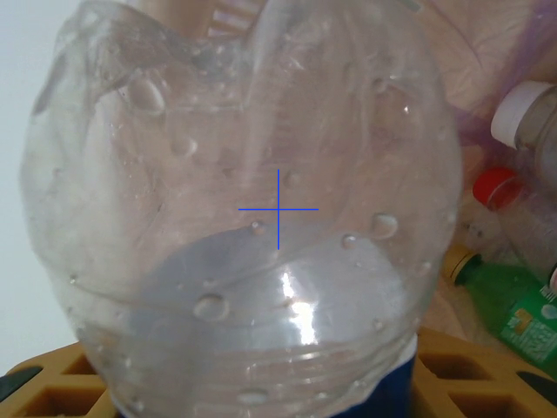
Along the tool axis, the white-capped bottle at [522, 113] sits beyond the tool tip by 14.0 centimetres.
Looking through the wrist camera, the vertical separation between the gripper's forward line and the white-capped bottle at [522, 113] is 3.1 centimetres up.
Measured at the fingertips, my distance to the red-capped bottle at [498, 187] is 24.0 centimetres.
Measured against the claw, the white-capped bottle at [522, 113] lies right.
